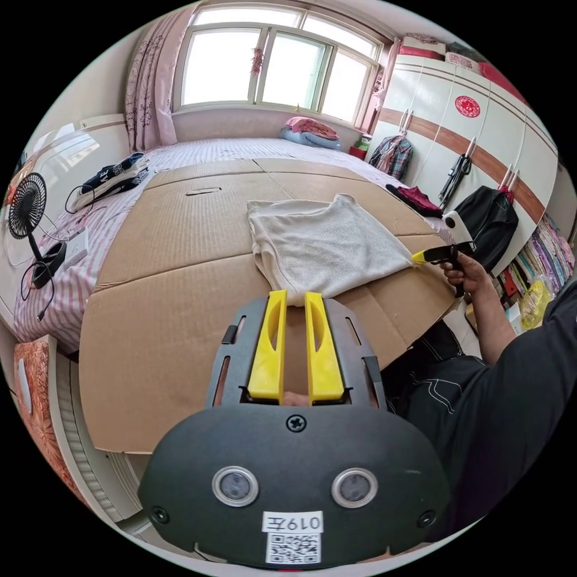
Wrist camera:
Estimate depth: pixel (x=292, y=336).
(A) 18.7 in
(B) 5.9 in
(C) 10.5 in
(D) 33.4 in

(C) 10.5 in

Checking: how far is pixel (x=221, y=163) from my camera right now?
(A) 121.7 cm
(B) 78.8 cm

(B) 78.8 cm

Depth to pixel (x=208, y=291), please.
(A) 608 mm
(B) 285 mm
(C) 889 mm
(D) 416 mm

(B) 285 mm

